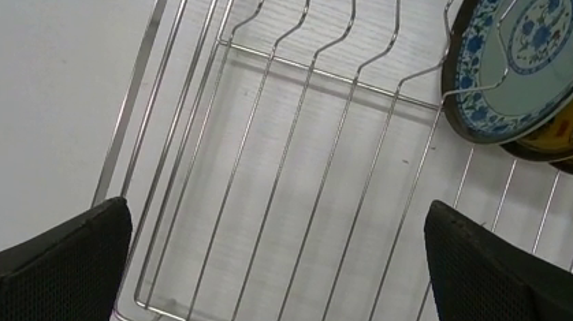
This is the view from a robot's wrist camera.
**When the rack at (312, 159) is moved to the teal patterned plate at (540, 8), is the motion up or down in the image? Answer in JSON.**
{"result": "up"}

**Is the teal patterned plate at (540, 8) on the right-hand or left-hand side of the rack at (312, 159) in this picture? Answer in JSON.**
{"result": "right"}

